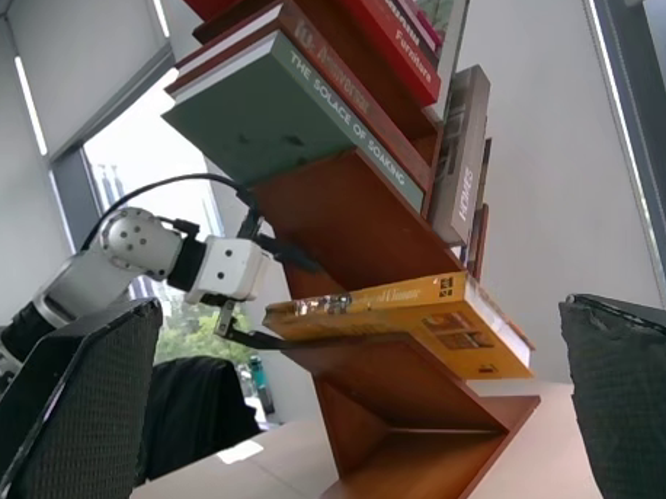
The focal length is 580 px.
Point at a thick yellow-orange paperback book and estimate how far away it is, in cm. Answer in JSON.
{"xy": [410, 314], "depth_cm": 47.9}
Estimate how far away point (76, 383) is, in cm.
6.9
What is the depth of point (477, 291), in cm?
46.0
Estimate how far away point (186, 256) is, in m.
0.513
